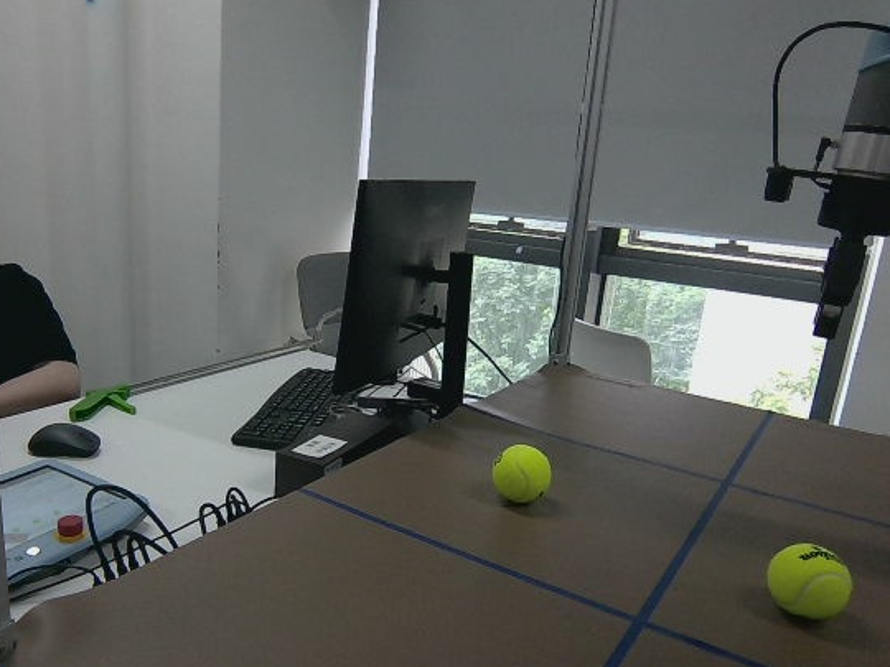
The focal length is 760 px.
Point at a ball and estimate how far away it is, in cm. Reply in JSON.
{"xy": [810, 580], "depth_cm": 68.0}
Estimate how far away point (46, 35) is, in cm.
248.3
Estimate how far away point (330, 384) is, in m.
1.571
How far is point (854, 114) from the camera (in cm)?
70.3
